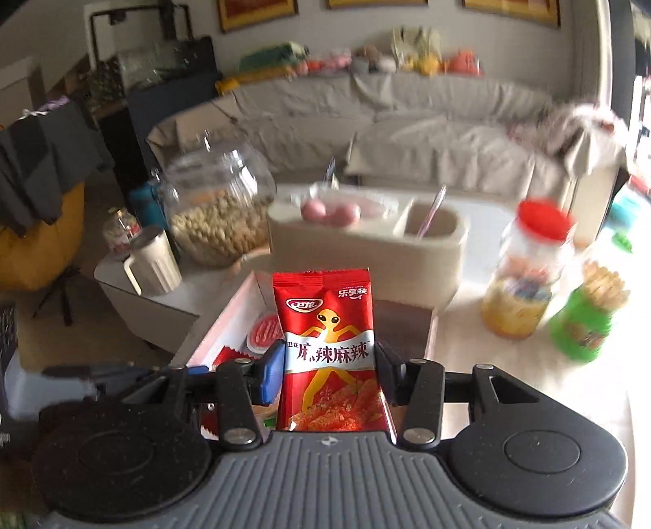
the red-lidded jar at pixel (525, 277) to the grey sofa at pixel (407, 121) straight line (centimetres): 140.4
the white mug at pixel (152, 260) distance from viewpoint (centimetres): 56.1
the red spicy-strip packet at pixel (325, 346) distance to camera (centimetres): 13.1
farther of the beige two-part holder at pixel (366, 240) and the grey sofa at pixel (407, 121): grey sofa
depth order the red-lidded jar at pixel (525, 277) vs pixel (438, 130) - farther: pixel (438, 130)
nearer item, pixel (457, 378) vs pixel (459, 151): pixel (457, 378)
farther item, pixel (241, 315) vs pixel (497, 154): pixel (497, 154)
